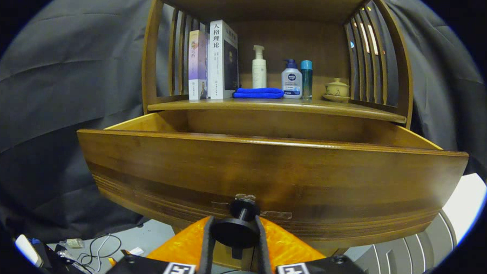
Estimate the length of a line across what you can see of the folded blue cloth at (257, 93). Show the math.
Real size ~ 13.7 cm
Edge pixels: (233, 93), (284, 93)
Apparent size = 284 - 233 = 51 px
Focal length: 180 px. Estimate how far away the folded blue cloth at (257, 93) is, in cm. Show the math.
Distance from the camera = focal length * real size / apparent size = 180 * 13.7 / 51 = 48.4 cm
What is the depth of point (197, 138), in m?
0.137
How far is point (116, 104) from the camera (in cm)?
71.3
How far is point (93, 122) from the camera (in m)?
0.624
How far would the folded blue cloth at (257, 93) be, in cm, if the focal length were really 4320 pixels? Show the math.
Distance from the camera = focal length * real size / apparent size = 4320 * 13.7 / 51 = 1160.5 cm
